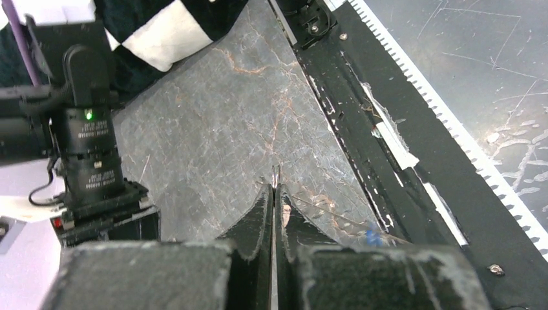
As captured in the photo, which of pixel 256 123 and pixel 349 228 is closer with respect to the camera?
pixel 349 228

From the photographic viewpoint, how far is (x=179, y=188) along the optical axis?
0.515 metres

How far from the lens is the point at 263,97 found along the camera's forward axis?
0.479 metres

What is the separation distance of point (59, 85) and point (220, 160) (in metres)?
0.259

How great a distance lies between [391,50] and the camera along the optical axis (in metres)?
0.383

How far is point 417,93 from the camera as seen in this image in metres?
0.346

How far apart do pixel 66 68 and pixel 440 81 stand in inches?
15.81

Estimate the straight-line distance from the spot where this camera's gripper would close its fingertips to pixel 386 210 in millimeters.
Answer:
223

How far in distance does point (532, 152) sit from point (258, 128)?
34.4cm

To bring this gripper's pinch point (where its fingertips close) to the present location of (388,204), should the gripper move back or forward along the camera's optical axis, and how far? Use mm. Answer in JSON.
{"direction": "forward", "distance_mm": 178}

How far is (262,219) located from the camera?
0.098 meters

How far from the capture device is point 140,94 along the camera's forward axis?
0.689 m

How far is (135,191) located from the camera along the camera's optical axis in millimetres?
333

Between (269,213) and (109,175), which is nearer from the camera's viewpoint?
(269,213)

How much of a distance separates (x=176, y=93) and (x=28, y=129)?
0.371m

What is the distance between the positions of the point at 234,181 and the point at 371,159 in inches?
8.56

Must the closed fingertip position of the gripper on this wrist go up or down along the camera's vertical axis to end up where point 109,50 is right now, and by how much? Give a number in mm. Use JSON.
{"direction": "up", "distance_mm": 125}

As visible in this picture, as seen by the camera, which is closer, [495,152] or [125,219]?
[495,152]

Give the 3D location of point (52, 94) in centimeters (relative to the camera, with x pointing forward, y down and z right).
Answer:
(26.4, -5.9, -21.6)

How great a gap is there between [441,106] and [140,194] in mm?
373

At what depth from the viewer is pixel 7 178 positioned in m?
0.677

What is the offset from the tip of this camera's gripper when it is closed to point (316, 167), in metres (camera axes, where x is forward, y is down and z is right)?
(0.238, -0.002, 0.055)

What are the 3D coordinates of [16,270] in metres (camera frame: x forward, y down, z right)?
(0.604, 0.251, -0.571)

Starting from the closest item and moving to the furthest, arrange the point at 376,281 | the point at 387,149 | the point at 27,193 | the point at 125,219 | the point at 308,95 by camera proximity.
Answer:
the point at 376,281 < the point at 125,219 < the point at 387,149 < the point at 308,95 < the point at 27,193

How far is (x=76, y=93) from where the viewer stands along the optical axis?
26.1 cm

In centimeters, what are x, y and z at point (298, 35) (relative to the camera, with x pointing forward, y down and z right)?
(47.4, -20.6, 3.4)

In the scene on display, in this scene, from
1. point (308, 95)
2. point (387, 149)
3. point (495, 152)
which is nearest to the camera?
point (495, 152)
